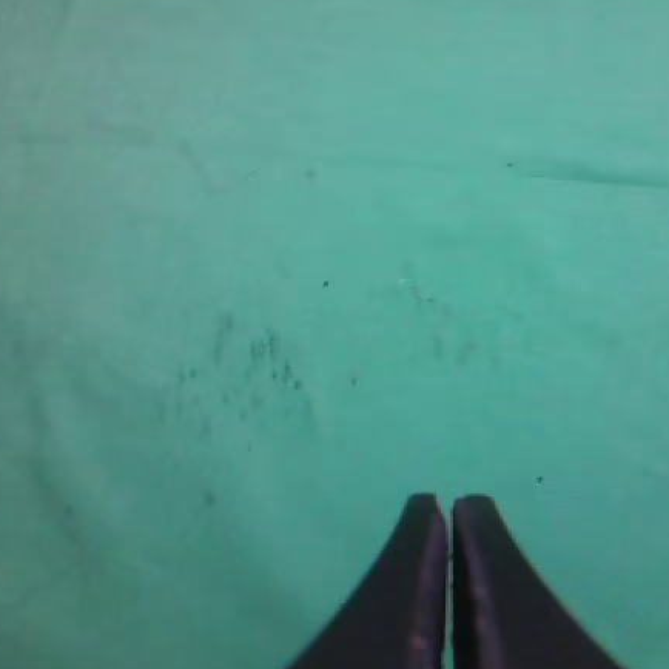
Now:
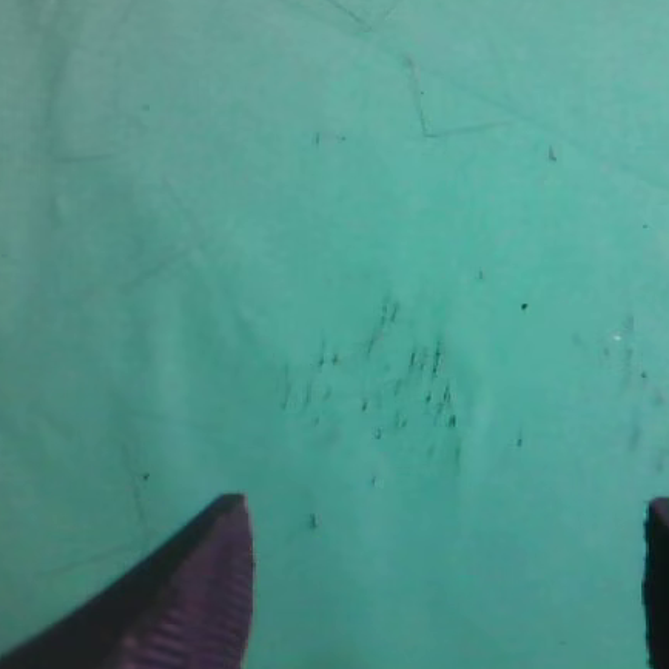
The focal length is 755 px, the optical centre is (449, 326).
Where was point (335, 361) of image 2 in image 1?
[193, 374]
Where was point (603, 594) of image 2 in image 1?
[448, 465]
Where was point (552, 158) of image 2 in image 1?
[315, 173]
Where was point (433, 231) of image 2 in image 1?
[242, 255]
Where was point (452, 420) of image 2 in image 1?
[297, 383]
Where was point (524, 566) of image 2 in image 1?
[383, 468]
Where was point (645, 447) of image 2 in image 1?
[446, 349]
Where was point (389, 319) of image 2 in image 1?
[226, 329]
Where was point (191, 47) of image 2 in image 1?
[20, 192]
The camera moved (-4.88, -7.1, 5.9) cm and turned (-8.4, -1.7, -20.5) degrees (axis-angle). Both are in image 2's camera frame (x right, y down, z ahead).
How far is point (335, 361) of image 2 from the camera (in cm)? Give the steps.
Same point in image 1: (193, 374)
Lens distortion: small
Corrected for the turn = (193, 374) rotated by (8.4, 1.7, 20.5) degrees = (234, 177)
Parallax in y = 177 - 361 = -184 px
Pixels from centre = 177 - 326 = -149 px
Depth = (focal length · move down - pixels from centre · move ahead) / parallax = (755 · (-7.1) - (-149) · 5.9) / (-184) = (-5360.5 - (-879.1)) / (-184) = -4481.4 / (-184) = 24.4 cm
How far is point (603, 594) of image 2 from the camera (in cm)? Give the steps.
Same point in image 1: (448, 465)
Lens distortion: small
Corrected for the turn = (448, 465) rotated by (8.4, 1.7, 20.5) degrees = (441, 350)
Parallax in y = 350 - 594 = -244 px
Pixels from centre = 350 - 326 = 24 px
Depth = (focal length · move down - pixels from centre · move ahead) / parallax = (755 · (-7.1) - 24 · 5.9) / (-244) = (-5360.5 - 141.6) / (-244) = -5502.1 / (-244) = 22.5 cm
